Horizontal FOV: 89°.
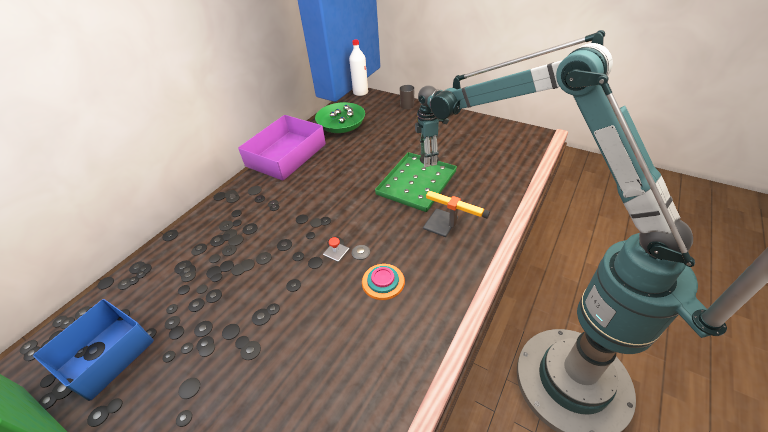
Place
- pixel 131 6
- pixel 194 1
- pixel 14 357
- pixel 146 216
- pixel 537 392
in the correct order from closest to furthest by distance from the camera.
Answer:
pixel 14 357 → pixel 537 392 → pixel 131 6 → pixel 194 1 → pixel 146 216

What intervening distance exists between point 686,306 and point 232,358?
5.112ft

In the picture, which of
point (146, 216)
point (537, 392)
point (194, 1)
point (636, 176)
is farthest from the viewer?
point (146, 216)

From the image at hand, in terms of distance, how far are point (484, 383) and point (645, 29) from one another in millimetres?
2596

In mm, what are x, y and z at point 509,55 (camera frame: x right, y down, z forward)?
(1053, -1347, 3259)

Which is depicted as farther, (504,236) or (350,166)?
(350,166)

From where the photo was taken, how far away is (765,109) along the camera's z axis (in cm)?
262.1

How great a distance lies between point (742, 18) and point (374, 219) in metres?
2.629

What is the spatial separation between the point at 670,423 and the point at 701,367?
399 mm

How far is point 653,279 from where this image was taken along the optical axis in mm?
1247

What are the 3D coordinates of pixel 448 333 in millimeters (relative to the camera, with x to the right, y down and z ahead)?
(239, 436, 1442)

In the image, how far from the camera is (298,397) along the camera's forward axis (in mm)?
1306

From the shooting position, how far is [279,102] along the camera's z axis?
143.45 inches

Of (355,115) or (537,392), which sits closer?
(537,392)

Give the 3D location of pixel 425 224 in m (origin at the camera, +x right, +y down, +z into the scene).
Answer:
(0.195, 0.040, 1.825)

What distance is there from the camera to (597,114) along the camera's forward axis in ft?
3.710

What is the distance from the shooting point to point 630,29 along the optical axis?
2724 millimetres

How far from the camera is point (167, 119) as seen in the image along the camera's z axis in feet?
9.023

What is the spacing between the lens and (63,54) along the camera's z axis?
6.952ft

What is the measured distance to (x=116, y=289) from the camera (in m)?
1.671

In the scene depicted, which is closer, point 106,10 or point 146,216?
point 106,10

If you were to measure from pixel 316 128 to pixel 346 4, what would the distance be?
0.871 m

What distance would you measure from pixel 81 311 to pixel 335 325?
3.458 feet
